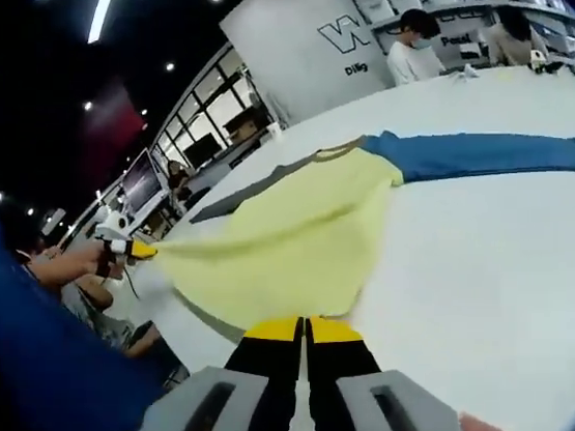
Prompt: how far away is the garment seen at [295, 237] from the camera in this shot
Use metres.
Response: 0.275 metres

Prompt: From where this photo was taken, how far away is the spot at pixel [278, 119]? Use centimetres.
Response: 280.0 centimetres

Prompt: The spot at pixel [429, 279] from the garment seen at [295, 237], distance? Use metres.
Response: 0.170 metres

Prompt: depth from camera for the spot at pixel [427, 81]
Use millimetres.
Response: 687 millimetres

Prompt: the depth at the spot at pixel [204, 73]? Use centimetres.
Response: 346.4 centimetres

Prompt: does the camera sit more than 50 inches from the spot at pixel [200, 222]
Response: no

